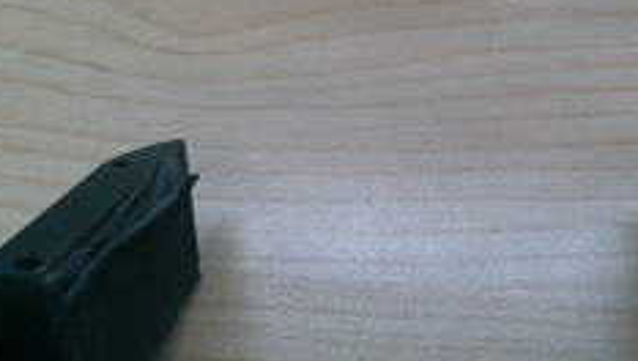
Relative to the camera, the spot at pixel (121, 192) sits at a depth of 0.076 meters.
The camera is separated from the spot at pixel (488, 222) by 0.102 meters.
The camera sees the spot at pixel (45, 217) at a depth of 0.072 meters.
